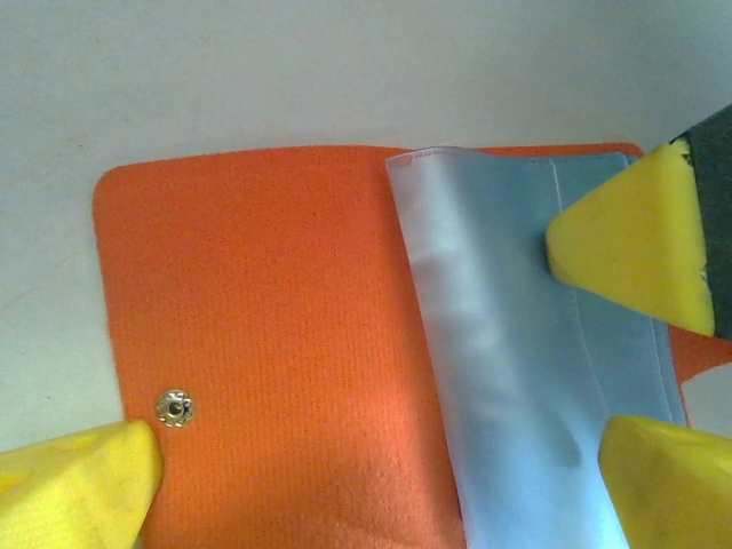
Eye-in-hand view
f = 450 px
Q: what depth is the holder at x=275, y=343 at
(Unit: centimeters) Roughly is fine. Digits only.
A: 10
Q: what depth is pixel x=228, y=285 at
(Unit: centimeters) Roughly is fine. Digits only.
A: 10
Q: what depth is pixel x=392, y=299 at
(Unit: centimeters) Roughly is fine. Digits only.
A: 11
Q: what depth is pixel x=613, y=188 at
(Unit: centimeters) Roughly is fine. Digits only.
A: 9
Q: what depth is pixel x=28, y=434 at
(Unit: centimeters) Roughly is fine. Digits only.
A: 9
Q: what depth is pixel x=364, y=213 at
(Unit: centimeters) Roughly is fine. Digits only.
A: 11
